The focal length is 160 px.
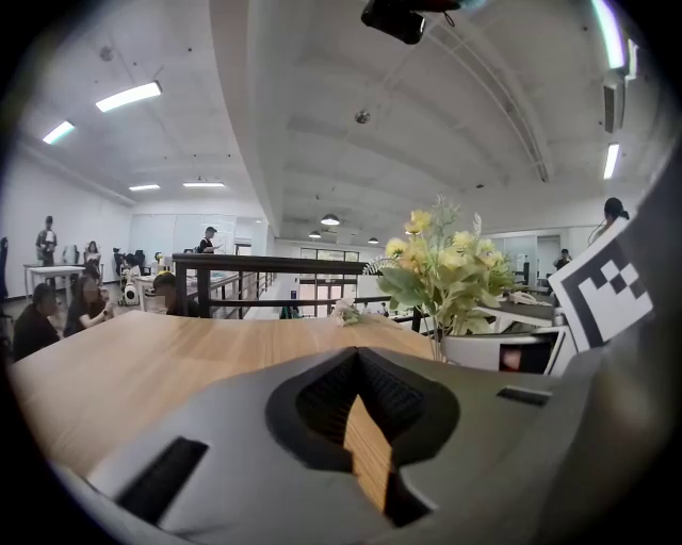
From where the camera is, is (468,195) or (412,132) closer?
(412,132)

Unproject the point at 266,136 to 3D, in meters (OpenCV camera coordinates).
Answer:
(-0.999, -1.599, 1.488)

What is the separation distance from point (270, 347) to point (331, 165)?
421.4 centimetres

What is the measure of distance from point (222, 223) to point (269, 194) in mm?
2529

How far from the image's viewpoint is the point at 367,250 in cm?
582.7

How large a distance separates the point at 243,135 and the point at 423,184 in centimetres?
465.8

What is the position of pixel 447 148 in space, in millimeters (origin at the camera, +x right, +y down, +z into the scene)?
(2058, -2565, 2629)

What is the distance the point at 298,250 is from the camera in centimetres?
522.5

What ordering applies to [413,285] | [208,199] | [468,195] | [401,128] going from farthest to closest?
[468,195] → [208,199] → [401,128] → [413,285]

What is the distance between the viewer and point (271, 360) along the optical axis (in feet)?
1.16

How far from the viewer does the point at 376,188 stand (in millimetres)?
4662

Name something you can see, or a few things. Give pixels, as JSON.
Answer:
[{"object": "flowers", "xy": [441, 265]}]

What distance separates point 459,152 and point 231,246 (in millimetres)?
6303

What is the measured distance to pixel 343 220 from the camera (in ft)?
18.14

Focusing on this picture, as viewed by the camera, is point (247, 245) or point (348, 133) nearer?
point (348, 133)

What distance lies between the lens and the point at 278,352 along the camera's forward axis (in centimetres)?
39.4

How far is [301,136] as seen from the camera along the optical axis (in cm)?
257.9

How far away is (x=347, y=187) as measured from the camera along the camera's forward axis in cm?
463.6
